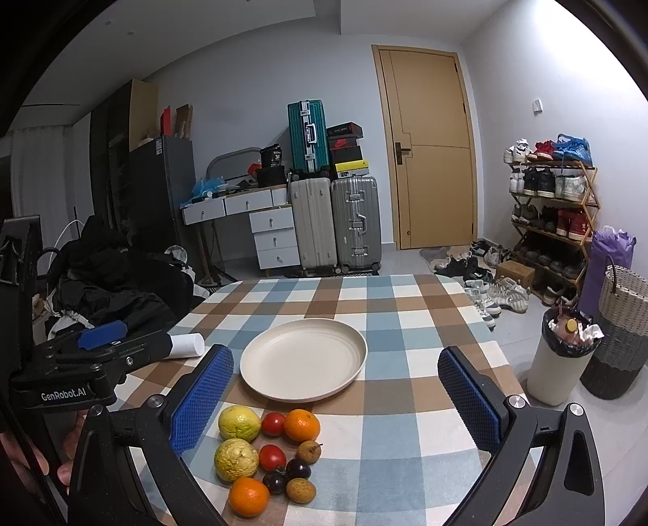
Q: distance camera pixel x=521, y=363
[A] 0.5 m [B] 0.9 m
A: B
Q: Can you see whether pixel x=373, y=67 or pixel x=328, y=379 is farther from the camera?
[A] pixel x=373, y=67 [B] pixel x=328, y=379
A: A
Q: Pixel x=442, y=344 is it farther from camera than pixel x=248, y=159?
[A] Yes [B] No
A: B
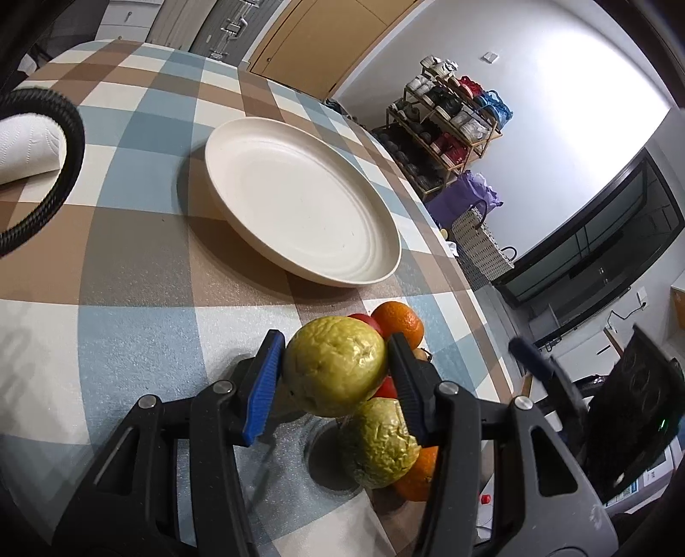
Q: distance camera pixel x=524, y=302
[A] 2.6 m [B] 4.8 m
A: A
Q: Can you see whether pixel x=531, y=285 or pixel x=277, y=220 is farther from the camera?
[A] pixel x=531, y=285 [B] pixel x=277, y=220
A: A
Q: Pixel x=500, y=129 is it farther from camera than pixel x=528, y=318?
[A] Yes [B] No
A: B
